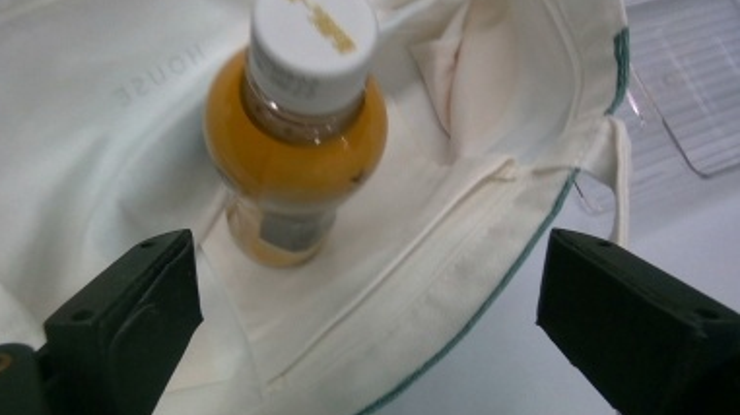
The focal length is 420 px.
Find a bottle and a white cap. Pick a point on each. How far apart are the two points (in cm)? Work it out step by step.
Bottle: pixel (296, 109), depth ≈ 10.6 cm
White cap: pixel (311, 24), depth ≈ 9.5 cm
Difference in the image plane ≈ 1.7 cm
Depth difference = 10.6 - 9.5 = 1.1 cm
Total distance = √(difference in the image plane² + depth difference²) = √(1.7² + 1.1²) = 2.0 cm
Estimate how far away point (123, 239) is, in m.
0.196
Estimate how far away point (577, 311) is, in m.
0.083
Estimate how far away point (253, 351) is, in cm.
21.7
